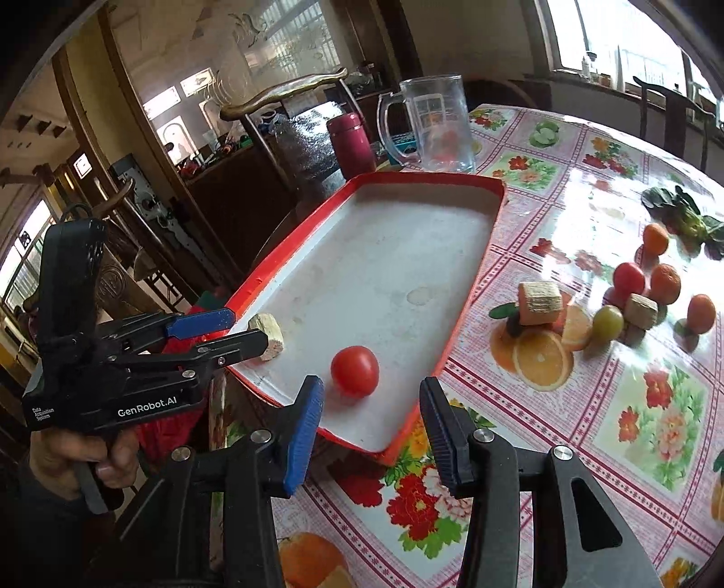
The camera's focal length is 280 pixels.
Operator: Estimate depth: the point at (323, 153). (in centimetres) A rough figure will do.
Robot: 68
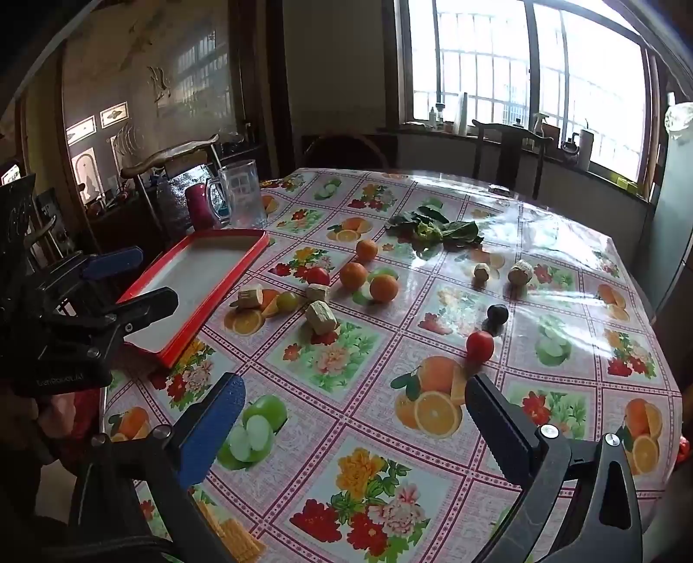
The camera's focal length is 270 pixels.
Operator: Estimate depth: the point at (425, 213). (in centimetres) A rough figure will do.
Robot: 48
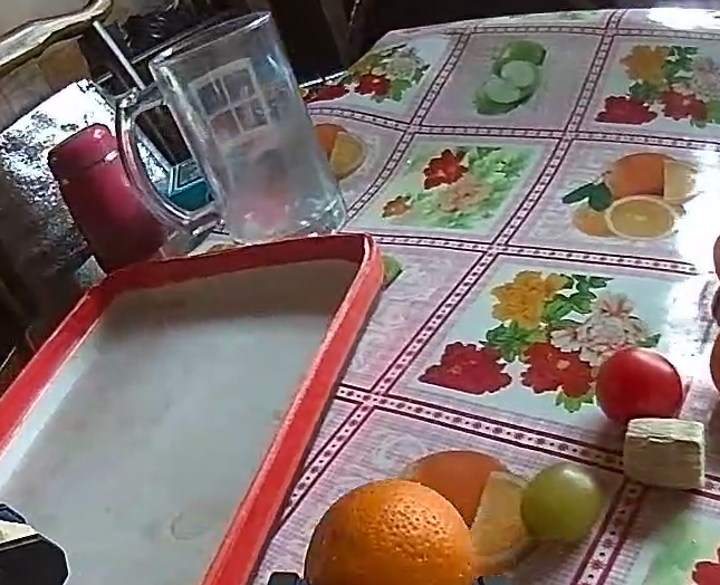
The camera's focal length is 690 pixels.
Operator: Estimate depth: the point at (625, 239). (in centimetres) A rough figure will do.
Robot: 34
